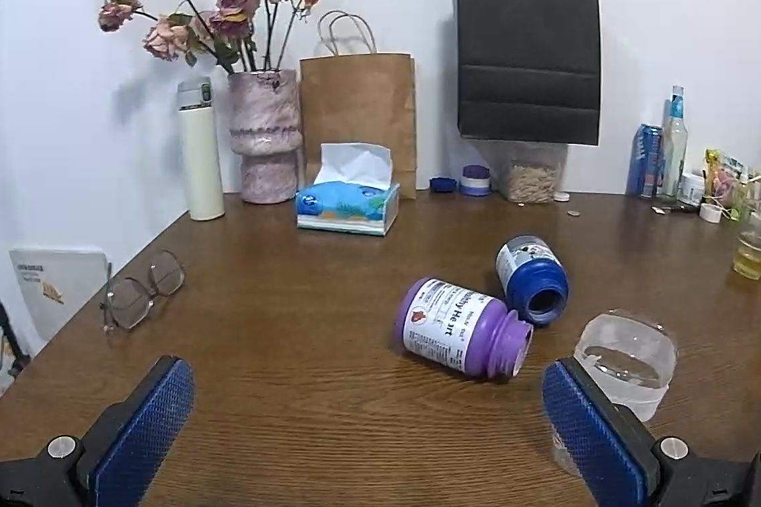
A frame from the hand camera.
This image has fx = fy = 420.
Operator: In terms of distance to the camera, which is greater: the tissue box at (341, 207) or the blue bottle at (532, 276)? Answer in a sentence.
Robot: Comparing how far the tissue box at (341, 207) and the blue bottle at (532, 276) are from the camera, the farther is the tissue box.
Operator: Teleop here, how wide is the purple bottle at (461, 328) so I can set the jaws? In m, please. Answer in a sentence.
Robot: From the image, the width of the purple bottle at (461, 328) is estimated at 0.061 m.
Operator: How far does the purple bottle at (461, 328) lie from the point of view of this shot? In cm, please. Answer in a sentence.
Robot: In camera coordinates, the purple bottle at (461, 328) has a depth of 29.1 cm.
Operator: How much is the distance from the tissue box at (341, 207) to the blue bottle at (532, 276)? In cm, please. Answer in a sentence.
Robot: The Euclidean distance from the tissue box at (341, 207) to the blue bottle at (532, 276) measures 30.1 cm.
